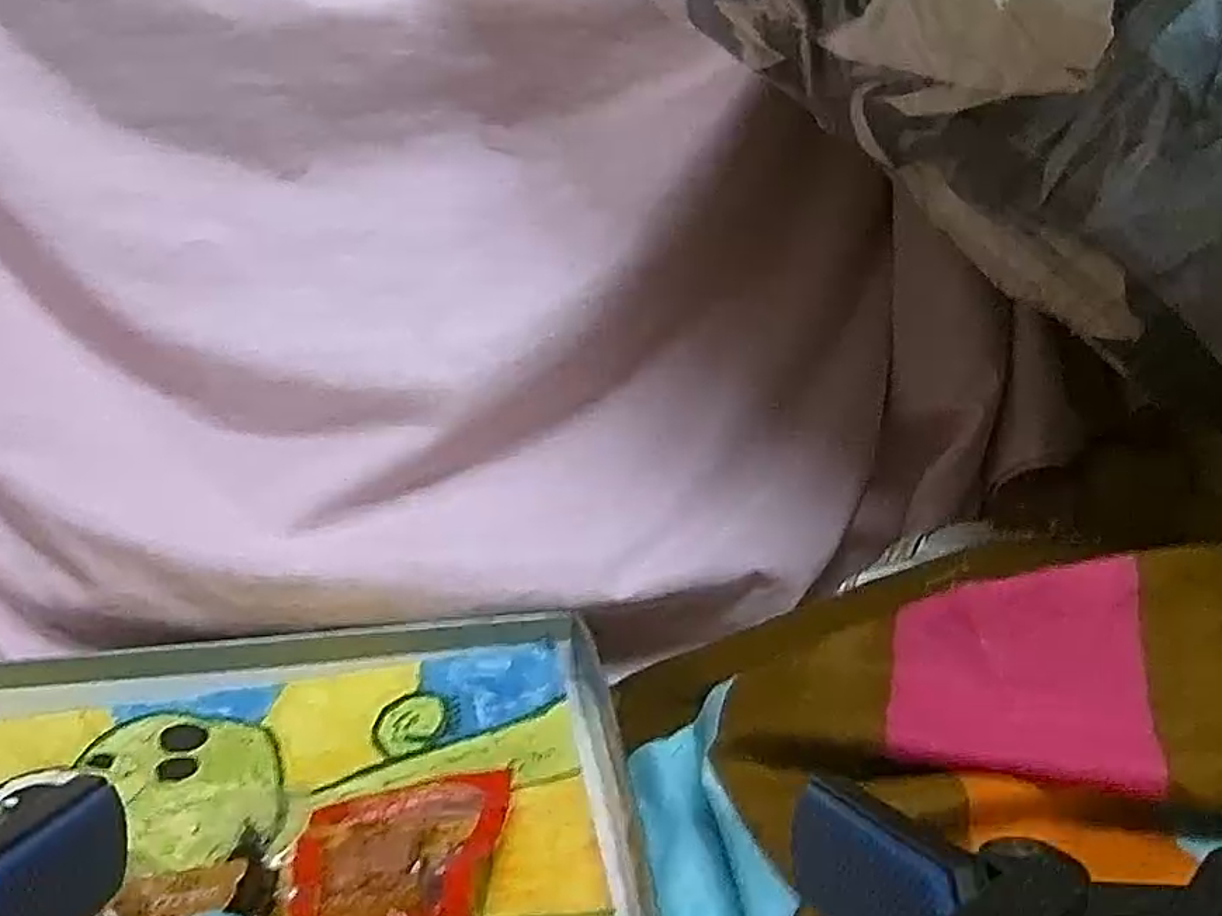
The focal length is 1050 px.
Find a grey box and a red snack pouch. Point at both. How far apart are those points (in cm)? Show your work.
Grey box: at (2, 690), depth ≈ 49.0 cm
Red snack pouch: at (384, 868), depth ≈ 31.2 cm
Gap in the image plane ≈ 21.0 cm
Depth gap = 49.0 - 31.2 = 17.8 cm
Total distance = √(gap in the image plane² + depth gap²) = √(21.0² + 17.8²) = 27.5 cm
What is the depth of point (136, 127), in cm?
50.6
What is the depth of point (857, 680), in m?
0.33
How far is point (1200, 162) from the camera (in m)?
0.23
